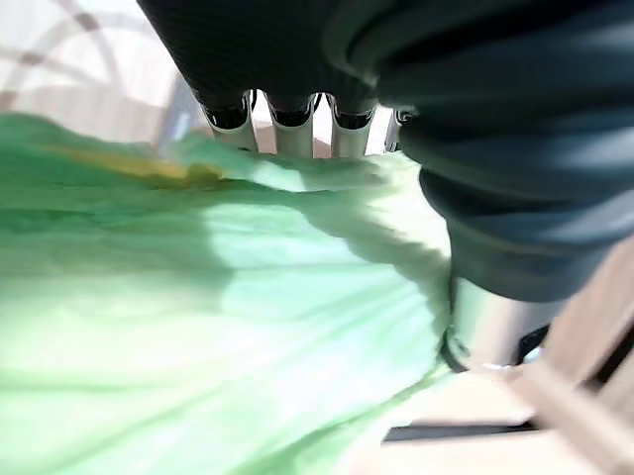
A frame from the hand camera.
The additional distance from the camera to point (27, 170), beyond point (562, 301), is 0.03 metres.
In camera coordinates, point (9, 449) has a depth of 0.07 metres.
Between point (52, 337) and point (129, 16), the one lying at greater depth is point (129, 16).
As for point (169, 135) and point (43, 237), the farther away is point (169, 135).
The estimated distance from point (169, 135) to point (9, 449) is 0.11 metres.
